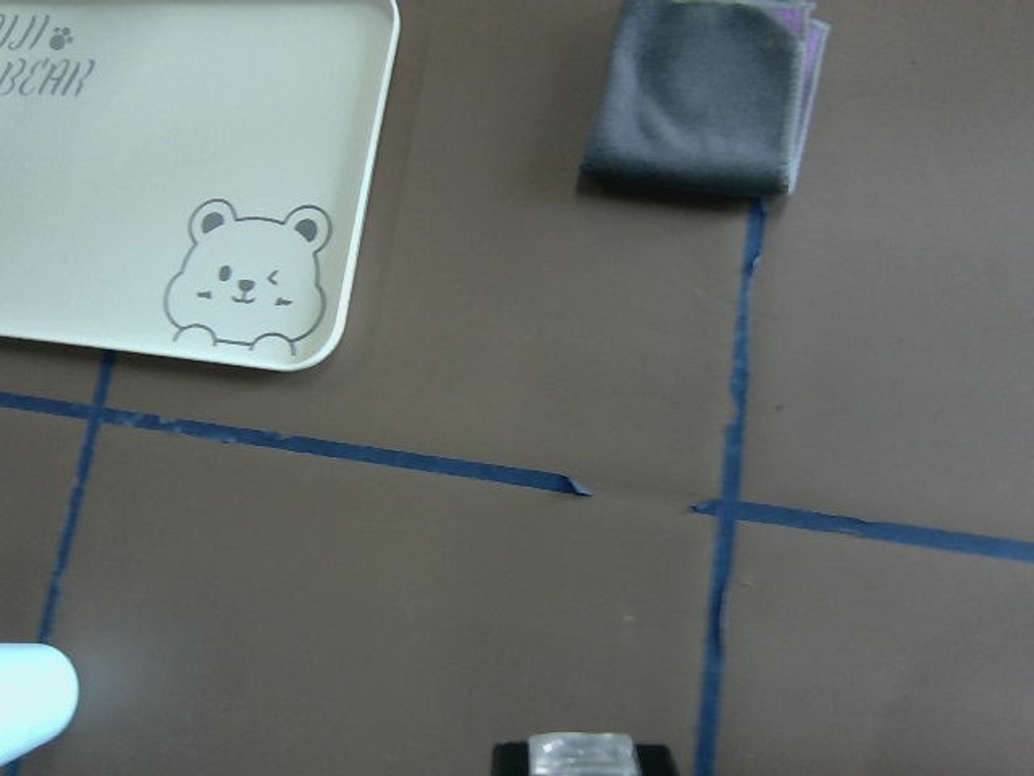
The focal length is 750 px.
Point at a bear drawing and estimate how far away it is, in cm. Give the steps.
Position in the image: (246, 290)
Edge pixels: (242, 344), (251, 217)
Apparent span = sqrt((251 - 242)**2 + (344 - 217)**2) = 127 px
True span ~ 8.5 cm
Depth = focal length * true span / apparent span = 750 * 8.5 / 127 = 50.2 cm
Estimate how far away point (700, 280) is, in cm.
42.4
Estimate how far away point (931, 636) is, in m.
0.367
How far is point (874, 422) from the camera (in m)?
0.392
